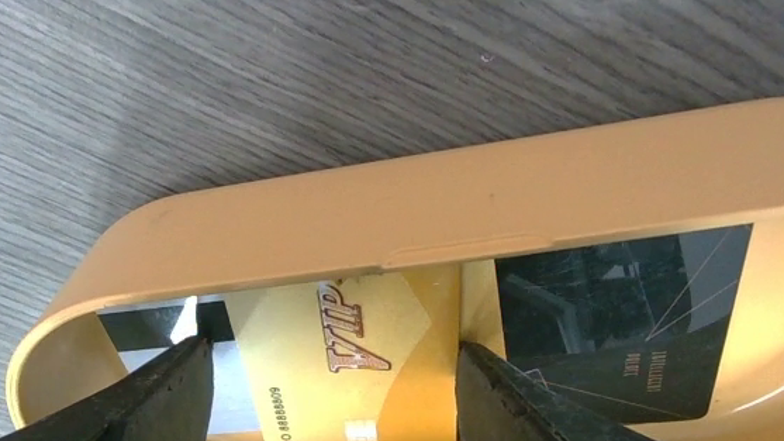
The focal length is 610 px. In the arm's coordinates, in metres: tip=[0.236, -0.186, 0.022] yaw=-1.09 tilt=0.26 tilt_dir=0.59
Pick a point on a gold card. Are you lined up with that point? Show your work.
Gold card: pixel (351, 361)
Going straight down, the gripper lands at: (331, 350)
Error right in the picture ≈ 0.005 m
Error up in the picture ≈ -0.004 m
Picture right, in the arm's axes = (cos(yaw), sin(yaw)) = (cos(-1.09), sin(-1.09)) = (0.462, -0.887)
Picture up, in the arm's axes = (-sin(yaw), cos(yaw)) = (0.887, 0.462)
Move = error right · picture right + error up · picture up = 0.005 · (0.462, -0.887) + (-0.004) · (0.887, 0.462) = (-0.001, -0.006) m
Goal = tip + move = (0.236, -0.186) + (-0.001, -0.006) = (0.235, -0.192) m
Distance to move = √((-0.001)² + (-0.006)²) = 0.006 m
Lined up (within 0.02 m)? 0.006 < 0.02, so yes
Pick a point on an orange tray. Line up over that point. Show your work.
Orange tray: pixel (534, 200)
Going straight down, the gripper lands at: (331, 350)
Error right in the picture ≈ 0.034 m
Error up in the picture ≈ 0.054 m
Picture right, in the arm's axes = (cos(yaw), sin(yaw)) = (cos(-1.09), sin(-1.09)) = (0.462, -0.887)
Picture up, in the arm's axes = (-sin(yaw), cos(yaw)) = (0.887, 0.462)
Move = error right · picture right + error up · picture up = 0.034 · (0.462, -0.887) + 0.054 · (0.887, 0.462) = (0.064, -0.005) m
Goal = tip + move = (0.236, -0.186) + (0.064, -0.005) = (0.300, -0.191) m
Distance to move = √(0.064² + (-0.005)²) = 0.064 m
Already lined up (within 0.02 m)? 0.064 ≥ 0.02, so no
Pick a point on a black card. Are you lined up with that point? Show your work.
Black card: pixel (618, 319)
Going straight down, the gripper lands at: (331, 350)
Error right in the picture ≈ 0.067 m
Error up in the picture ≈ 0.011 m
Picture right, in the arm's axes = (cos(yaw), sin(yaw)) = (cos(-1.09), sin(-1.09)) = (0.462, -0.887)
Picture up, in the arm's axes = (-sin(yaw), cos(yaw)) = (0.887, 0.462)
Move = error right · picture right + error up · picture up = 0.067 · (0.462, -0.887) + 0.011 · (0.887, 0.462) = (0.041, -0.054) m
Goal = tip + move = (0.236, -0.186) + (0.041, -0.054) = (0.277, -0.240) m
Distance to move = √(0.041² + (-0.054)²) = 0.068 m
Lined up (within 0.02 m)? 0.068 ≥ 0.02, so no
